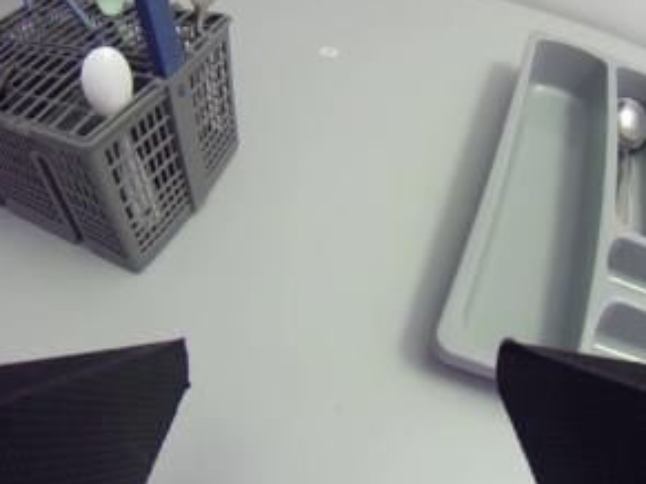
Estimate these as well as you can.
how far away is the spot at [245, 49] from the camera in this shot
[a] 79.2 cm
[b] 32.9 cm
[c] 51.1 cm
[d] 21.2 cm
c
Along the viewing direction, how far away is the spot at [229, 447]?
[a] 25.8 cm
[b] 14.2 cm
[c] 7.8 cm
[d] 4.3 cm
a
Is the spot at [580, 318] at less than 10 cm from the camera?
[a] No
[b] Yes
a
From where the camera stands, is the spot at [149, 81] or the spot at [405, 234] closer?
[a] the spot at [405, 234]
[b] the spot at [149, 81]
b
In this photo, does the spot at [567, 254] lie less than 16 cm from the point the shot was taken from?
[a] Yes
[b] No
b
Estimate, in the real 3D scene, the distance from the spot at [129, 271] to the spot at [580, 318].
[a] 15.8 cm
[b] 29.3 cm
b
